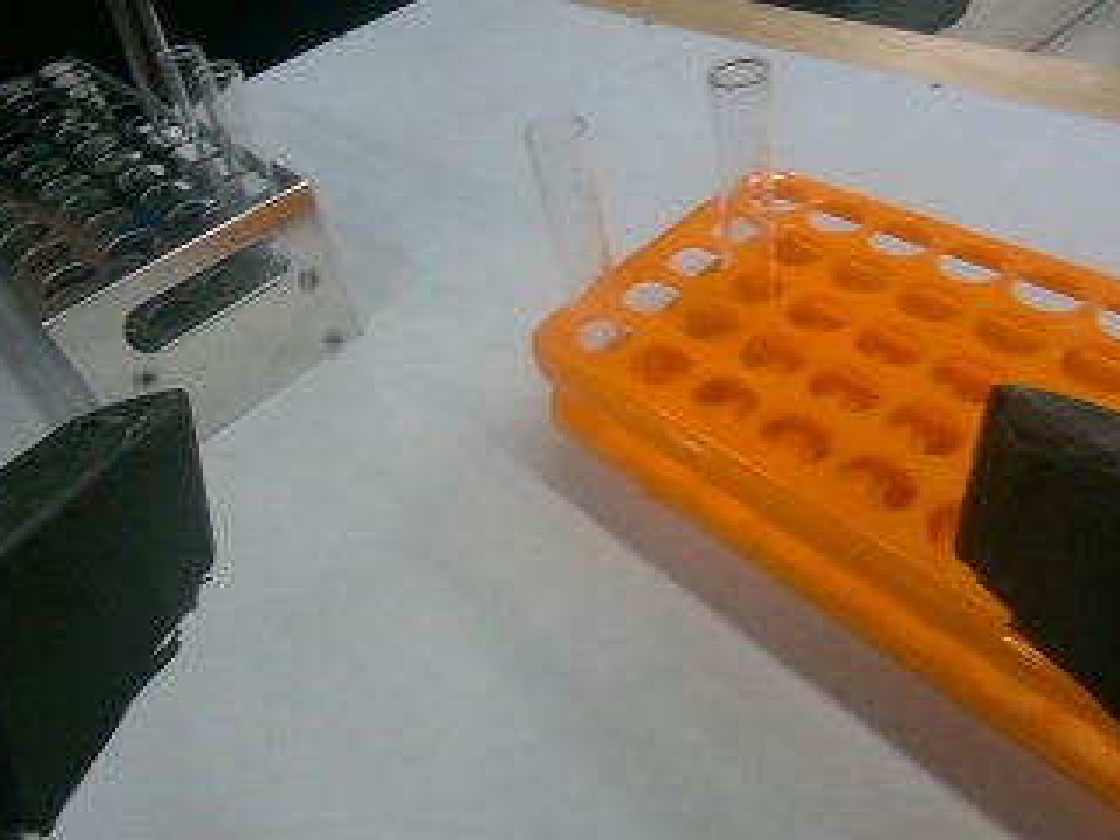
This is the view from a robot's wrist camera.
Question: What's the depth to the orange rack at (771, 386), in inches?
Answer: 8.1 inches

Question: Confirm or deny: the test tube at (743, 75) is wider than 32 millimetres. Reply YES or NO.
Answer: NO

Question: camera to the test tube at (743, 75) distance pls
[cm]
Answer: 18.9 centimetres

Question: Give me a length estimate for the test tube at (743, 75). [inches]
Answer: 2.8 inches

